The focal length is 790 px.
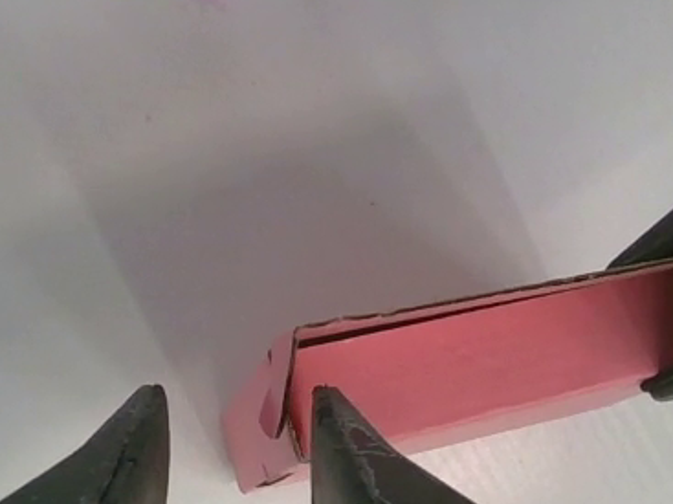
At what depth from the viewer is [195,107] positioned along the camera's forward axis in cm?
24.5

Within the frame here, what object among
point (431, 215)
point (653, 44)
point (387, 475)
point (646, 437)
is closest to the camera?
point (387, 475)

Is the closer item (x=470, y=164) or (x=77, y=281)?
(x=77, y=281)

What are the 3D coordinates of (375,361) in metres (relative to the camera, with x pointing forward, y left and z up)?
(0.164, -0.008, -0.023)

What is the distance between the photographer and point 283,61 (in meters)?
0.258

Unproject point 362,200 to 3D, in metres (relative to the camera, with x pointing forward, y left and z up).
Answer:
(0.263, -0.007, 0.016)

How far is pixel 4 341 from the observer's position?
0.215m

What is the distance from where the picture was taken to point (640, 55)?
0.312 meters

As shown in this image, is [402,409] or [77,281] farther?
[77,281]

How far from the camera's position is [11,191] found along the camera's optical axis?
222mm

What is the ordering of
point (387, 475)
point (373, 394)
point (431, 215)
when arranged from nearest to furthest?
point (387, 475) < point (373, 394) < point (431, 215)

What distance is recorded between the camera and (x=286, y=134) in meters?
0.256

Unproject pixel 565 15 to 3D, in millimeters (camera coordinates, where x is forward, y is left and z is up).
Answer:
(301, -81, 85)

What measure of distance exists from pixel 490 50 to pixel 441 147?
1.62 inches

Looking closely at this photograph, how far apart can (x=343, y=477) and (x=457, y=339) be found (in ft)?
0.251

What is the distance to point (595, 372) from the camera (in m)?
0.182

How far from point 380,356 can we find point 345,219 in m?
0.100

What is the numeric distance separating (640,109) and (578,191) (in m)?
0.043

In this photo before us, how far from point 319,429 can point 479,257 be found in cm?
16.2

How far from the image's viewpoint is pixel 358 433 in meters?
0.114

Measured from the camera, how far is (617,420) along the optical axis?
28.9cm

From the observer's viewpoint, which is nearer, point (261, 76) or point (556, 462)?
point (261, 76)

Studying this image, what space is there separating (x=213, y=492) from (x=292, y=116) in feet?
0.397
